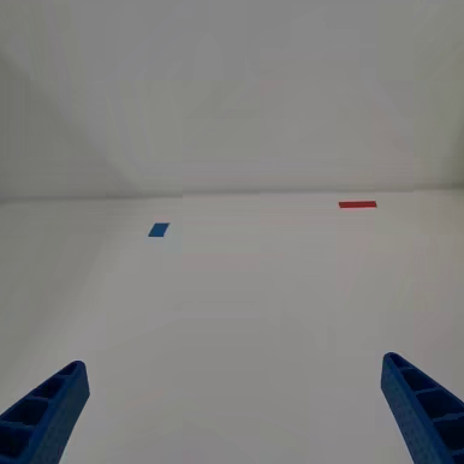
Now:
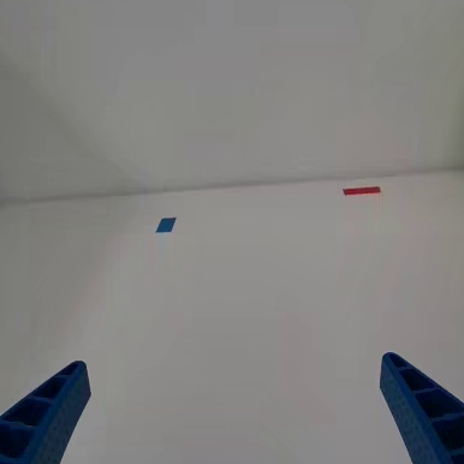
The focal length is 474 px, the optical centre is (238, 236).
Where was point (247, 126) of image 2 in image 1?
[245, 135]
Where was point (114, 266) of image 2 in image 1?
[104, 268]
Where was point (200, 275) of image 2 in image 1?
[188, 282]
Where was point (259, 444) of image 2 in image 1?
[232, 456]
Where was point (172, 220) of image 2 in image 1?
[166, 225]
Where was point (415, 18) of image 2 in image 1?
[417, 33]
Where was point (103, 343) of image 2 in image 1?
[86, 345]
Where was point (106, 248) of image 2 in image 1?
[98, 250]
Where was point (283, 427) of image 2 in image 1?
[258, 440]
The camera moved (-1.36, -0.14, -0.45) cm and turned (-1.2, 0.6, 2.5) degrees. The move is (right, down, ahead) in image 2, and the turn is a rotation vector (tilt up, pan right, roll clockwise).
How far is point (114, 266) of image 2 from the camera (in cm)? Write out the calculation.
Match in image 1: (104, 268)
Lens distortion: small
Without the rotation = (104, 268) rotated by (1.2, -0.6, -2.5) degrees = (100, 264)
Disparity in x = 100 - 114 = -14 px
Pixels from centre = 100 - 238 = -138 px
Depth = (focal length × move right - pixels from centre × move ahead) / disparity = (474 × (-1.36) - (-138) × (-0.45)) / (-14) = (-644.64 - 62.1) / (-14) = -706.74 / (-14) = 50.5 cm
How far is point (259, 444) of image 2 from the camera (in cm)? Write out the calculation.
Match in image 1: (232, 456)
Lens distortion: small
Without the rotation = (232, 456) rotated by (1.2, -0.6, -2.5) degrees = (236, 444)
Disparity in x = 236 - 259 = -23 px
Pixels from centre = 236 - 238 = -2 px
Depth = (focal length × move right - pixels from centre × move ahead) / disparity = (474 × (-1.36) - (-2) × (-0.45)) / (-23) = (-644.64 - 0.9) / (-23) = -645.54 / (-23) = 28.1 cm
